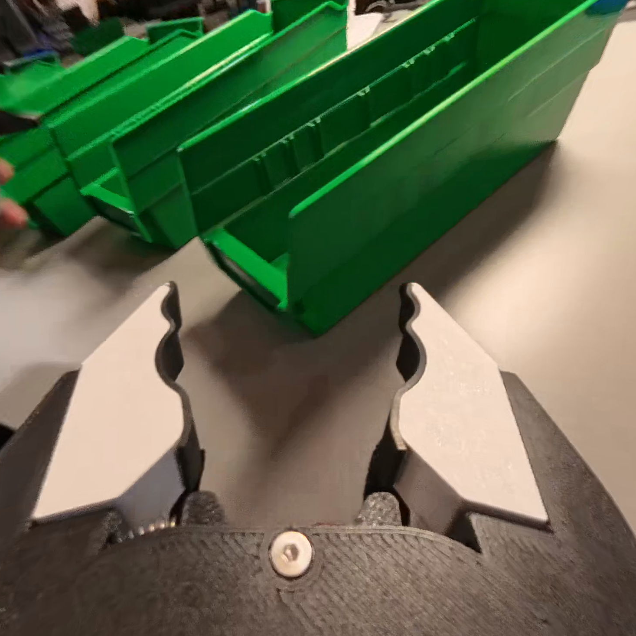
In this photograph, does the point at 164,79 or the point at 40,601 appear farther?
the point at 164,79

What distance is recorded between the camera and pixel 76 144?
0.915ft

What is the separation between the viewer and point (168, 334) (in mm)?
97

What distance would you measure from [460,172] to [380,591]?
22.3 cm

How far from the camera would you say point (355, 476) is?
0.558 ft

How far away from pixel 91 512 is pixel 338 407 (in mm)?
145

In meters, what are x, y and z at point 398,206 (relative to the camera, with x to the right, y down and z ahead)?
(0.042, -0.060, 0.190)

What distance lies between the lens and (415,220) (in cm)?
21.2

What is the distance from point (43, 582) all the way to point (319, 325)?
0.556 feet

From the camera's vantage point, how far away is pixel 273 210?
24.1 cm

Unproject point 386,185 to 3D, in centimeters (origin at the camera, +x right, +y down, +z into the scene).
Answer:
(3.2, -6.4, 17.1)

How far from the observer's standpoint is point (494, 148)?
0.229 metres

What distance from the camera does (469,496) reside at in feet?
0.213

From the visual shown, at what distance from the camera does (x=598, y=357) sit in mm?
186

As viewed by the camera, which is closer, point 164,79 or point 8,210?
point 8,210

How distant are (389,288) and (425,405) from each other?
160mm

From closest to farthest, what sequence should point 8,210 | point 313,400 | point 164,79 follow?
point 313,400 → point 8,210 → point 164,79

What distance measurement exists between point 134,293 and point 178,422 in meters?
0.242

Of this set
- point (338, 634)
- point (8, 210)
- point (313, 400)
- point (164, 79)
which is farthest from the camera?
point (164, 79)

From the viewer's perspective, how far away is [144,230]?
0.861 ft

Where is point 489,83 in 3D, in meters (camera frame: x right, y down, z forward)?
(0.085, -0.117, 0.180)

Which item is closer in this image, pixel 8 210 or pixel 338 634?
pixel 338 634
